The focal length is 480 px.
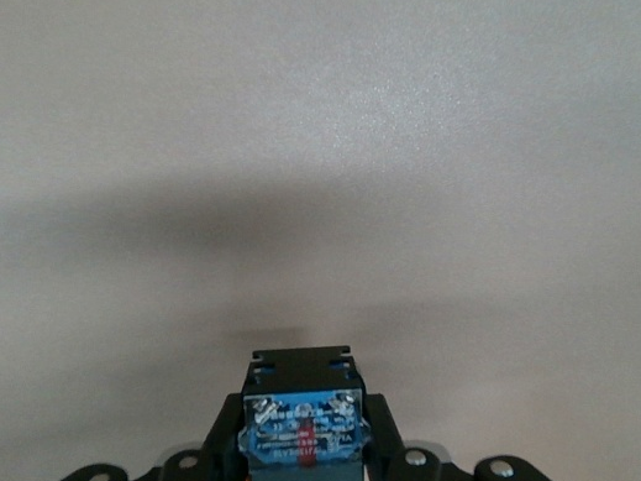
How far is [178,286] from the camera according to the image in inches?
7.53

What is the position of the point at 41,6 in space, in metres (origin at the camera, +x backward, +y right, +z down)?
(-0.173, -0.099, -0.083)

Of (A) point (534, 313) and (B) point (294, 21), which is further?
(A) point (534, 313)

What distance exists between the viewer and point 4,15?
173 millimetres

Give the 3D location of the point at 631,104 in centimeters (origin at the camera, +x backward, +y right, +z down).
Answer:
(-18.6, 12.5, -5.4)

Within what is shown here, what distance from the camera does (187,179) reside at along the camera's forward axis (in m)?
0.185

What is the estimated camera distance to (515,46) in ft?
0.592

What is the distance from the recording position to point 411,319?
19.7 centimetres

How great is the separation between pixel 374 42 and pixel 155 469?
0.521ft

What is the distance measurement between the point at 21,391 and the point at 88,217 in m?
0.078

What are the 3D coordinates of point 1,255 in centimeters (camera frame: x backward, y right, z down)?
(-18.7, -12.2, 0.6)

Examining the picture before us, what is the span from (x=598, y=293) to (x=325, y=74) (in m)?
0.145

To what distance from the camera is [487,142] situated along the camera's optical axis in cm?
18.6

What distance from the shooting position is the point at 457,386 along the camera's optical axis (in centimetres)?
20.3

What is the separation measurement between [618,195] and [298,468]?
0.536 feet

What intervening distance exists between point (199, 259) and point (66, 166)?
2.36 inches

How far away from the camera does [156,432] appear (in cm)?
20.1

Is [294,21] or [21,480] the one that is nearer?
[294,21]

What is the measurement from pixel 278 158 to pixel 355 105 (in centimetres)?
3.6

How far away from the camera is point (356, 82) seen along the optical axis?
0.181 m
